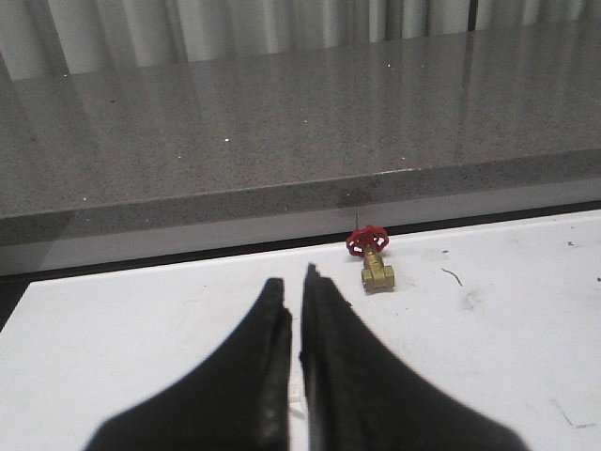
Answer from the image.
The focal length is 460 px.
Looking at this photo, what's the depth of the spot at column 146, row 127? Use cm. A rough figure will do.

74 cm

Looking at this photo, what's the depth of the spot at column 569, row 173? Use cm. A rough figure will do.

57 cm

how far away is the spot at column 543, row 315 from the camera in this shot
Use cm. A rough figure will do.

47 cm

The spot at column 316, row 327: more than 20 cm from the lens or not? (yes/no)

No

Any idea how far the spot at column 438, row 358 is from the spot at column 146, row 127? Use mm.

557 mm

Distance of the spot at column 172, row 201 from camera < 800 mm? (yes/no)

Yes

